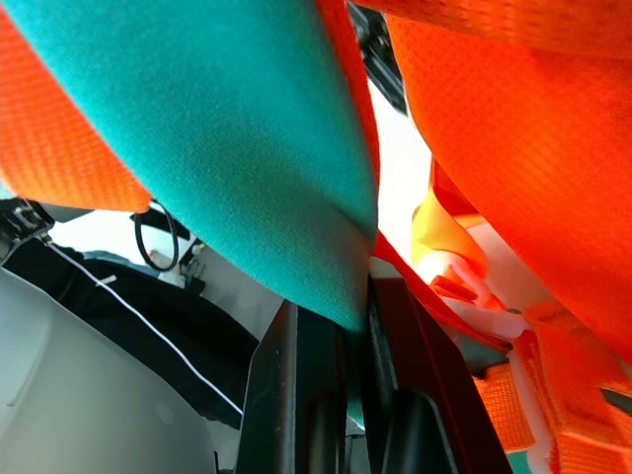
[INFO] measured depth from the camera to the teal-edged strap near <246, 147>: 0.059 meters
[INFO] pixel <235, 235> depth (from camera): 0.060 meters
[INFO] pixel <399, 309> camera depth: 0.068 meters
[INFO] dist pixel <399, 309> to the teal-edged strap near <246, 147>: 0.038 meters
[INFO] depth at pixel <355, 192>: 0.069 meters
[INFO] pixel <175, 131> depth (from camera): 0.056 meters
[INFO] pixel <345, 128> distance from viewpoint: 0.063 meters
